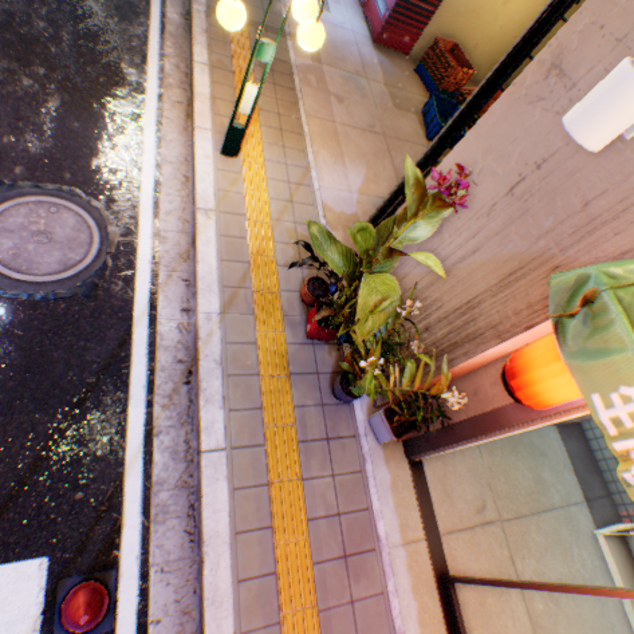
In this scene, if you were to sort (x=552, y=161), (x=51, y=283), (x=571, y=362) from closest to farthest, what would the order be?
(x=571, y=362)
(x=552, y=161)
(x=51, y=283)

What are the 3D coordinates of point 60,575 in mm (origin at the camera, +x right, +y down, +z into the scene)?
(-1933, 1938, 3470)

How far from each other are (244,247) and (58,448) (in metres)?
2.71

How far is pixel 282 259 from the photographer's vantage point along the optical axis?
5275mm

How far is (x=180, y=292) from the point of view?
4768 mm

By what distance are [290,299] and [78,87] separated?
3913mm

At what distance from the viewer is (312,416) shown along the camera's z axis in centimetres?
459

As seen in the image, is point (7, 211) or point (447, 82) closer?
point (7, 211)

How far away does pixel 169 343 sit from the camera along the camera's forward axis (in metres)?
4.49

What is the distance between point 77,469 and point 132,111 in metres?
4.42

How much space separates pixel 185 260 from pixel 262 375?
1632 mm

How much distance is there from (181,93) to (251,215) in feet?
7.79

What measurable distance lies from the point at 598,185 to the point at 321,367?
10.4 ft

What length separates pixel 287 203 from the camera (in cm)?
570

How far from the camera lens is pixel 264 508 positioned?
13.2 feet

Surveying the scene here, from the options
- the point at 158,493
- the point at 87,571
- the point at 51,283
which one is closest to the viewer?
the point at 87,571

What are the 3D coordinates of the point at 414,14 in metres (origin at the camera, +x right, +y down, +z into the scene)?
(1.96, -6.08, 8.06)

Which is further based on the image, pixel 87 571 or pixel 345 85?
pixel 345 85

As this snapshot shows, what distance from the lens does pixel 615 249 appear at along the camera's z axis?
8.31ft

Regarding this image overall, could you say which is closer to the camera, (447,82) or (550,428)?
(550,428)

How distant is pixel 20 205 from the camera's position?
4.47 m

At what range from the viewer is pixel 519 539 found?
4985mm

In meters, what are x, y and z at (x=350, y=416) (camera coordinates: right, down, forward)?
(0.37, 1.06, 4.77)
